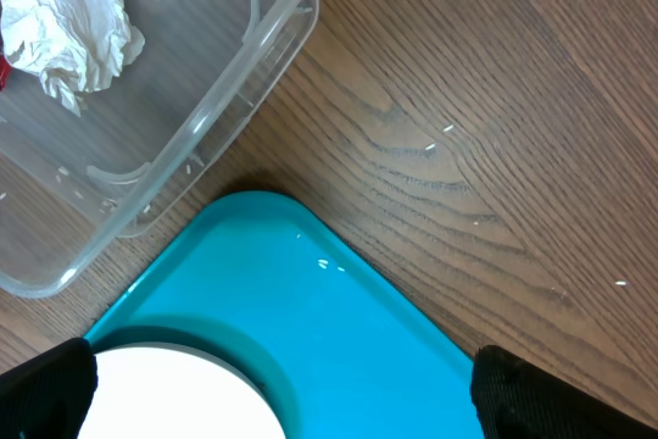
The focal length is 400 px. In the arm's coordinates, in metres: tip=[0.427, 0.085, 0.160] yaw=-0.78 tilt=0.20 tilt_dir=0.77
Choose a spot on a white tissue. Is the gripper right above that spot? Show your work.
White tissue: pixel (71, 38)
Where the gripper would land: (284, 210)
Error right in the image ≈ -0.101 m
Error up in the image ≈ 0.092 m
Image right, in the arm's axes = (cos(yaw), sin(yaw)) = (cos(-0.78), sin(-0.78)) = (0.711, -0.703)
Image up, in the arm's axes = (-sin(yaw), cos(yaw)) = (0.703, 0.711)
Move = error right × image right + error up × image up = -0.101 × (0.711, -0.703) + 0.092 × (0.703, 0.711) = (-0.007, 0.136) m
Target = tip + move = (0.427, 0.085) + (-0.007, 0.136) = (0.420, 0.221) m
Distance to move = √((-0.007)² + 0.136²) = 0.136 m
Lined up (within 0.02 m)? 0.136 ≥ 0.02, so no
